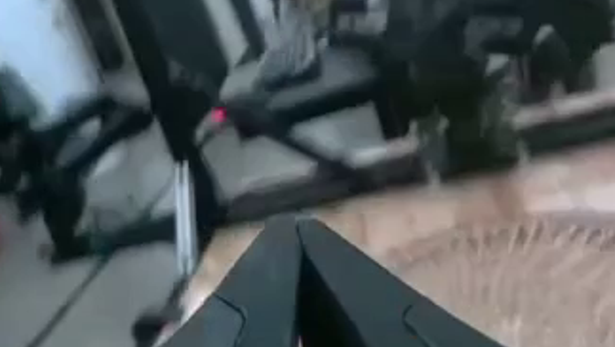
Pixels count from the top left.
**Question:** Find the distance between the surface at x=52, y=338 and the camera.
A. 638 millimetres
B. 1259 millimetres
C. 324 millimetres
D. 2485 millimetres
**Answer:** D

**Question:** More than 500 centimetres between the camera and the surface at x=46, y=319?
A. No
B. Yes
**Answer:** A

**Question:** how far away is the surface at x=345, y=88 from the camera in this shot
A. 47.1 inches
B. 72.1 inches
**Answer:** A

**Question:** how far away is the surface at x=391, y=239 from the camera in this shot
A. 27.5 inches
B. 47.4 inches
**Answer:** A

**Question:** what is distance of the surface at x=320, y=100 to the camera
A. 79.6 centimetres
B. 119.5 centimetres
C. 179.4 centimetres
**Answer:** B

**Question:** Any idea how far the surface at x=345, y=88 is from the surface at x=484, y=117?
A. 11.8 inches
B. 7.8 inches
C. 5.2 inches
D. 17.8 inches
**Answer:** D

